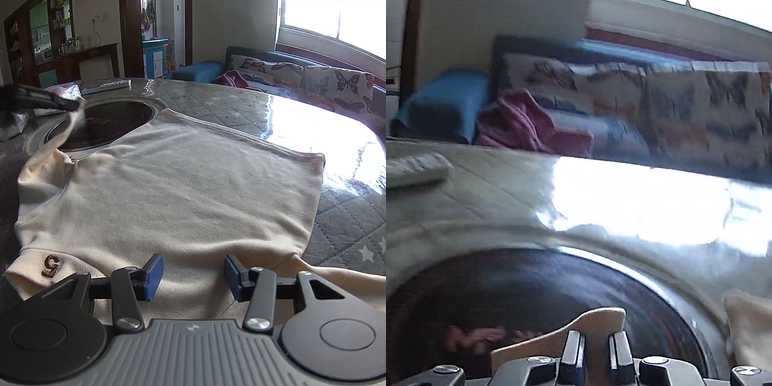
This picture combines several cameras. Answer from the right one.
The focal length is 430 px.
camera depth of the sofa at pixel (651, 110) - 1.804m
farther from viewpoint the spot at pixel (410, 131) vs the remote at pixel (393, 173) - the spot at pixel (410, 131)
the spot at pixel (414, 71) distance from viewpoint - 1.880m
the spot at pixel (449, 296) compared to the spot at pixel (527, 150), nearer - the spot at pixel (449, 296)
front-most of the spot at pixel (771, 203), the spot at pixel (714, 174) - the spot at pixel (771, 203)
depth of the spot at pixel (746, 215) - 0.499m
